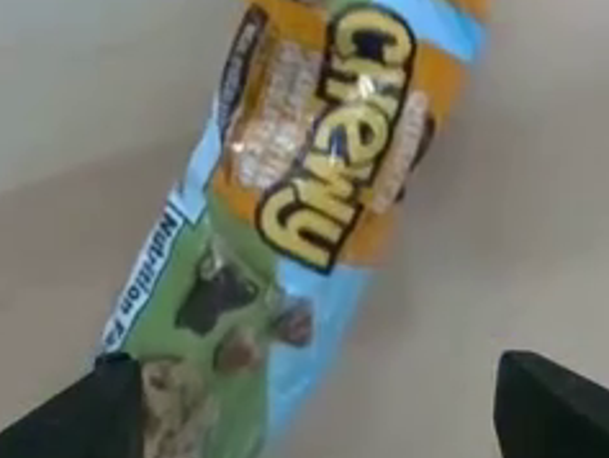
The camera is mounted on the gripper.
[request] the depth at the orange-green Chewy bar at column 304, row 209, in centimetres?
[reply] ~10.9 cm
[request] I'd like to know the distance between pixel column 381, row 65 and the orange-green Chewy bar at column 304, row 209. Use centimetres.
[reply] ~2.1 cm
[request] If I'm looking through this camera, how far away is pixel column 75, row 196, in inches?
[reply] ~5.2 in
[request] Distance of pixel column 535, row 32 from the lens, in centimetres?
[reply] ~12.4 cm
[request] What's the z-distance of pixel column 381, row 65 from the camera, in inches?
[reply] ~4.2 in
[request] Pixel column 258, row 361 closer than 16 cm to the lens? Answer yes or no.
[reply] yes
